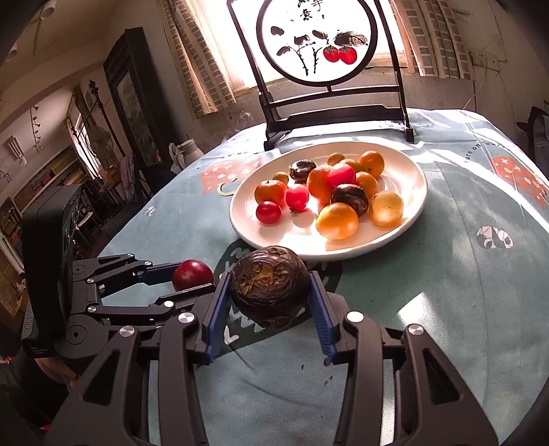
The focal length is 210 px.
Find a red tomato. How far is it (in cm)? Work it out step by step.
Pixel: (267, 212)
Edges: (256, 212), (281, 212)
Apparent size = 281 - 256 = 25 px
Actual size ≈ 3.0 cm
Distance from the camera = focal length × actual size / apparent size = 210 × 3.0 / 25 = 25.2 cm
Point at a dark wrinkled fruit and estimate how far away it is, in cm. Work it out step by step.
Pixel: (269, 279)
Edges: (246, 316), (294, 252)
Apparent size = √((294 - 246)² + (316 - 252)²) = 80 px
Actual size ≈ 4.4 cm
Distance from the camera = focal length × actual size / apparent size = 210 × 4.4 / 80 = 11.6 cm
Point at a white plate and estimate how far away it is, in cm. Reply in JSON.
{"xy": [294, 231], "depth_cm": 24.1}
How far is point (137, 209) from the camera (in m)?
1.626
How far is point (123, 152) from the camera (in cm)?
169.4
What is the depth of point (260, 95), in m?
0.470
